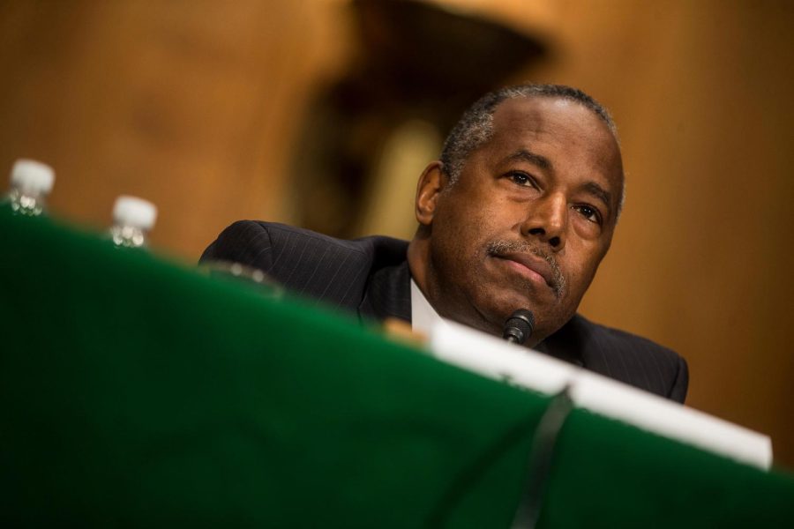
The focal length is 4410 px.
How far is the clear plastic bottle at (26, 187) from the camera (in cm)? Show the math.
Edge pixels: (36, 161), (23, 214)
Physical span ≈ 3.8 cm
Span in pixels = √((36 - 23)² + (214 - 161)²) = 55 px
Depth = focal length × physical span / span in pixels = 4410 × 3.8 / 55 = 304.7 cm
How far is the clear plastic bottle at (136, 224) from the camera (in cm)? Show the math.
Edge pixels: (132, 196), (132, 247)
Physical span ≈ 3.6 cm
Span in pixels = 247 - 196 = 51 px
Depth = focal length × physical span / span in pixels = 4410 × 3.6 / 51 = 311.3 cm
